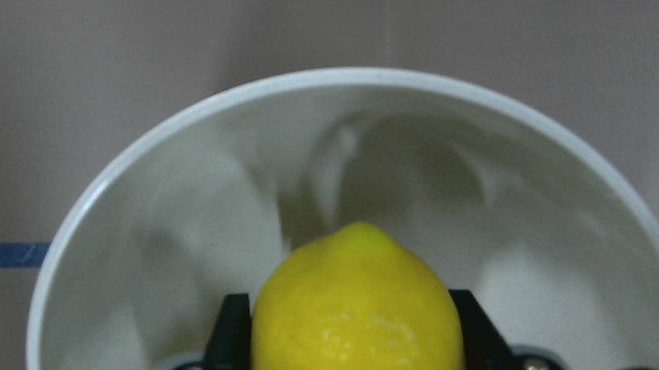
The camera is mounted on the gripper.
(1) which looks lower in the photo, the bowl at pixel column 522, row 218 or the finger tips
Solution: the finger tips
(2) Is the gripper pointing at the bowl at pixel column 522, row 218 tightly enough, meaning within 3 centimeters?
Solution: nope
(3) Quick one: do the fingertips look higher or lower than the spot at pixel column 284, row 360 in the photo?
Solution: higher
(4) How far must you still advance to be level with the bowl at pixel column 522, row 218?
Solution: ~21 millimeters
